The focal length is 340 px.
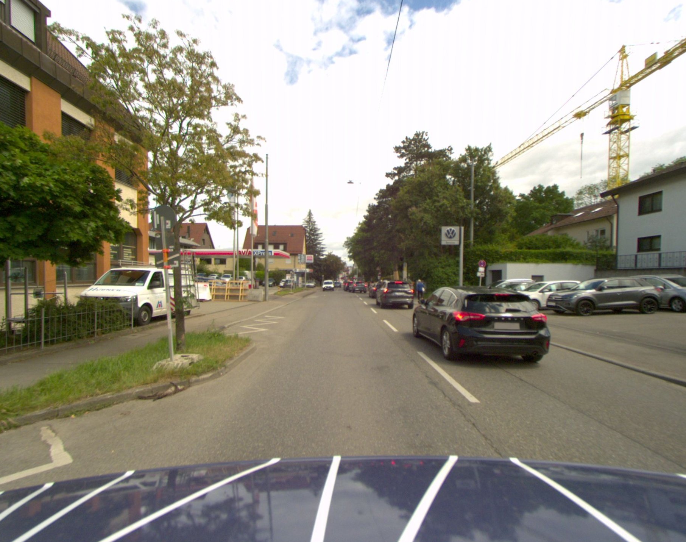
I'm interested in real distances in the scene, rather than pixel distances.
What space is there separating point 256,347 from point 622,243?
94.1 ft

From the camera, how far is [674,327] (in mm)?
10783

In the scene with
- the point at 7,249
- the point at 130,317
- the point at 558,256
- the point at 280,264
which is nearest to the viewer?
the point at 7,249

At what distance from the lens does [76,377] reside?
5.08m

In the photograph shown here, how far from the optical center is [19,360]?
250 inches

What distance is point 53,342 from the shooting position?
7.22 m

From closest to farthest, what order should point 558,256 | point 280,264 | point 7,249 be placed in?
point 7,249, point 558,256, point 280,264

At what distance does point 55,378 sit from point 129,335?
464 centimetres

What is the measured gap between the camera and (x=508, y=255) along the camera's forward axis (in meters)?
29.0

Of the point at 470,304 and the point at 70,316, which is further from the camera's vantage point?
the point at 70,316

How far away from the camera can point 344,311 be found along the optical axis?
720 inches

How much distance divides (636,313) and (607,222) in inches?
877

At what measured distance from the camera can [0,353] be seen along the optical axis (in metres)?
6.83

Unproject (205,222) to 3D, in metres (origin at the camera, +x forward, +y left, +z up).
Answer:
(7.65, 3.07, 1.05)

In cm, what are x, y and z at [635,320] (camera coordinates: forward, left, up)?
(1248, -1046, -181)

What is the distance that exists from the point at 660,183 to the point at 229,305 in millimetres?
28882

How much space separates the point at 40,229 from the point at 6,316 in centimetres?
471

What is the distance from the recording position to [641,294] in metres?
14.1

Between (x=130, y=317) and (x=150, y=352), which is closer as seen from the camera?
(x=150, y=352)

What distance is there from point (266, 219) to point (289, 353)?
19.5 meters

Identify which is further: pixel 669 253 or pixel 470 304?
pixel 669 253

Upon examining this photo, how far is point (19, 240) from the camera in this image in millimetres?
5665

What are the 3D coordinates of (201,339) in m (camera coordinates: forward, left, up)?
(8.62, 3.60, -1.74)
